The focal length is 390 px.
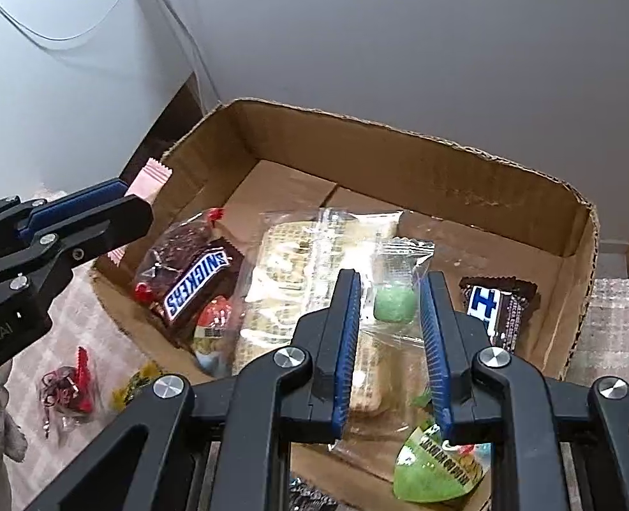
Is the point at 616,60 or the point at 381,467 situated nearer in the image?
the point at 381,467

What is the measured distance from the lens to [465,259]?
0.22 meters

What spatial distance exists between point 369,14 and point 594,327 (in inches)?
20.11

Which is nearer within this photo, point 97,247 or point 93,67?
point 97,247

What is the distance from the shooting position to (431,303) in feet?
0.33

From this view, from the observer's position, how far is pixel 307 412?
7.2cm

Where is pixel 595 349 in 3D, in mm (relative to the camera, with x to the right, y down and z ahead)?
(148, 59, 171)

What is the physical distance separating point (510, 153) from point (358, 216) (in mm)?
561

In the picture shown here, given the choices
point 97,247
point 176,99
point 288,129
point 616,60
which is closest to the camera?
point 97,247

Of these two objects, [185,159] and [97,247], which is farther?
[185,159]

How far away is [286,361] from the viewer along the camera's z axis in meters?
0.08

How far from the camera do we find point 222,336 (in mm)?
219

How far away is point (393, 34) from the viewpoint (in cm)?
50.6

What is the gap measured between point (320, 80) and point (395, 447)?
1.988 ft

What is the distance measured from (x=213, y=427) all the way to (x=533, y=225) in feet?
0.62

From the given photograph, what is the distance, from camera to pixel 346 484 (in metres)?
0.15

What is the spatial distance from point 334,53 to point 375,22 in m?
0.10

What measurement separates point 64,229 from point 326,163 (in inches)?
7.08

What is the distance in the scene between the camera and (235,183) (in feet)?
1.00

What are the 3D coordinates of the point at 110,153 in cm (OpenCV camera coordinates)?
(-35.1, -15.2, 58.7)

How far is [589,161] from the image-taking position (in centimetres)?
57.7

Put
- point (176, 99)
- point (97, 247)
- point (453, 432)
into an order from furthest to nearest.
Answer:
point (176, 99), point (97, 247), point (453, 432)

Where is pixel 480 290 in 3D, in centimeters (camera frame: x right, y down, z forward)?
(8.2, 2.0, 18.6)
